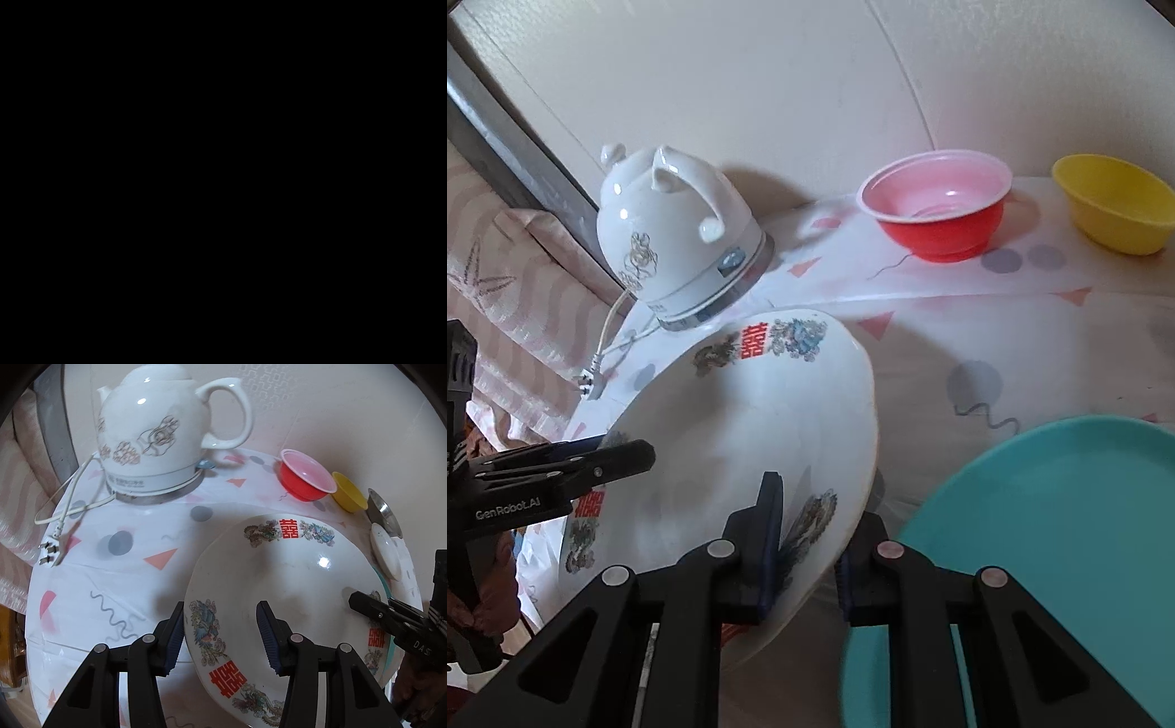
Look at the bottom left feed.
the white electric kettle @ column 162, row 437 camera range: 12.6 cm
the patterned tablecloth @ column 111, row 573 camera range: 14.7 cm
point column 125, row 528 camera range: 17.3 cm
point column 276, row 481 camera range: 27.4 cm
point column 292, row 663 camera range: 6.2 cm
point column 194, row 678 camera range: 12.3 cm
